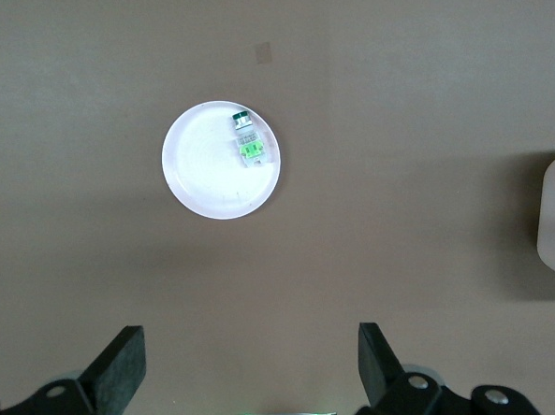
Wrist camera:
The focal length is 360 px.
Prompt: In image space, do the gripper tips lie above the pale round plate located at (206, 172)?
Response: No.

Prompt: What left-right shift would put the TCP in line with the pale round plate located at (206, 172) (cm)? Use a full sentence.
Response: The side-to-side move that centers the gripper on the pale round plate located at (206, 172) is 10.4 cm to the left.

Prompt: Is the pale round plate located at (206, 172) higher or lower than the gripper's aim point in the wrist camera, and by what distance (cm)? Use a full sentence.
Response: The up/down offset of the pale round plate located at (206, 172) from the tool axis, in the gripper frame, is 6.1 cm up.

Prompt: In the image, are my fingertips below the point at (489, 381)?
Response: No.

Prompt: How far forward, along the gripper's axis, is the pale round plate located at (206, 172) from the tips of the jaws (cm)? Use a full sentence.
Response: To be level with the pale round plate located at (206, 172), the gripper must still advance 42.8 cm.

